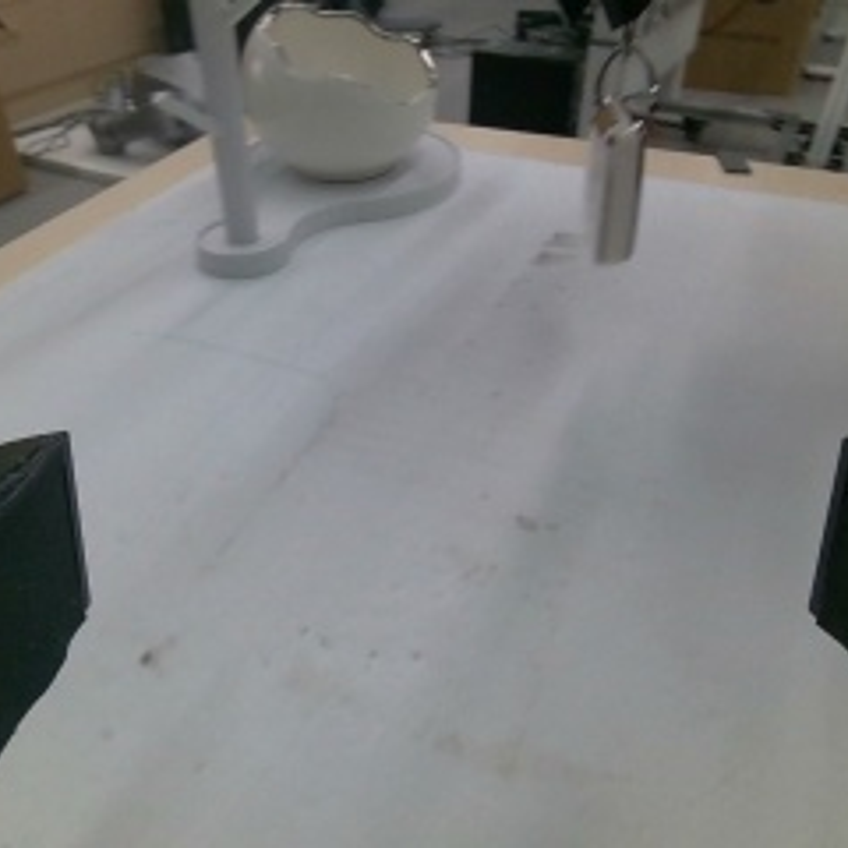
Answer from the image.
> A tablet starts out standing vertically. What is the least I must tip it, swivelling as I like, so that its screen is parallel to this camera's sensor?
39°.
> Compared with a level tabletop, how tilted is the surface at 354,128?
78°.
